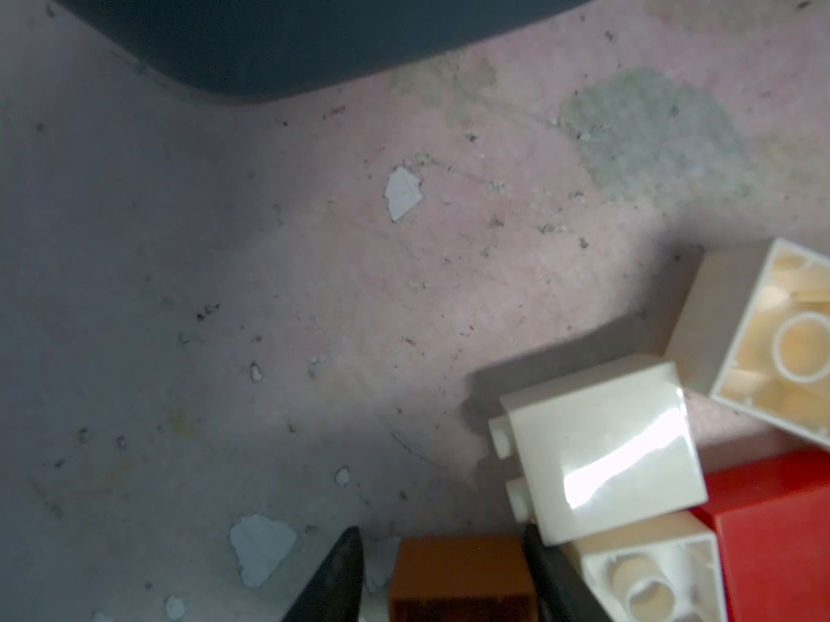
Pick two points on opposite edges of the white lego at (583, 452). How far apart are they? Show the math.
True size ≈ 3.7 cm
Edges: (523, 470), (689, 423)
Size in the image = √((689 − 523)² + (470 − 423)²) = 173 px
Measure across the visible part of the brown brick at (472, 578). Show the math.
True size ≈ 3.3 cm
Edges: (391, 578), (532, 578)
Size in the image = 532 − 391 = 141 px
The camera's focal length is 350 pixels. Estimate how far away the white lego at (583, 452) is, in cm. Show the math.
Distance from the camera = focal length × true size ÷ size in the image = 350 × 3.7 ÷ 173 = 7.5 cm
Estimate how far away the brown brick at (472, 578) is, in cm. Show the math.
Distance from the camera = focal length × true size ÷ size in the image = 350 × 3.3 ÷ 141 = 8.2 cm
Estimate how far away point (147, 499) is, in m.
0.098
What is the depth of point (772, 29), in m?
0.085
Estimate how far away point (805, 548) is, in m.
0.077
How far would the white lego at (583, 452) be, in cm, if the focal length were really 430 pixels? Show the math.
Distance from the camera = focal length × true size ÷ size in the image = 430 × 3.7 ÷ 173 = 9.2 cm
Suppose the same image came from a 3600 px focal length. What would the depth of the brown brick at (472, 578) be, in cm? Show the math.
Distance from the camera = focal length × true size ÷ size in the image = 3600 × 3.3 ÷ 141 = 84.3 cm
